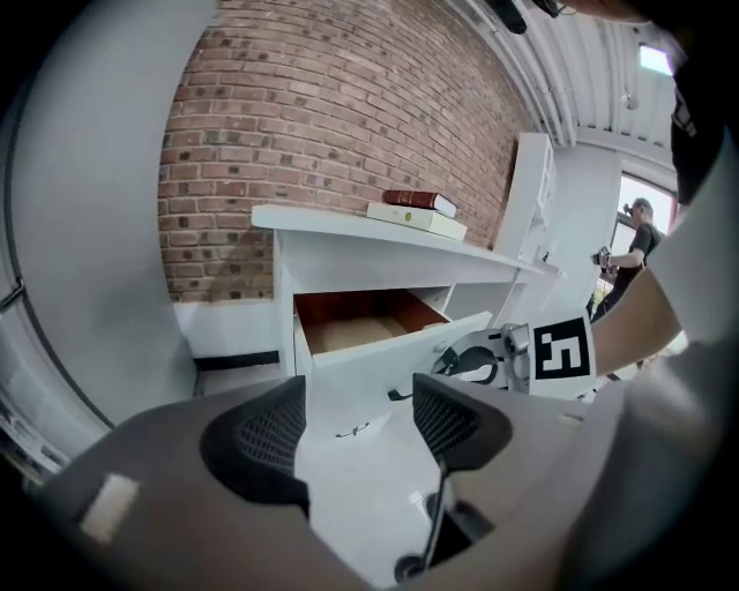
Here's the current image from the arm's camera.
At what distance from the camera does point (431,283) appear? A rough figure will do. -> About 30 centimeters
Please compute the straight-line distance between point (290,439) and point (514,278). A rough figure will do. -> About 85 centimeters
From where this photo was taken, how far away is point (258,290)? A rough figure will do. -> About 68 centimeters
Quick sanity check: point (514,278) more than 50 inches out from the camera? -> No
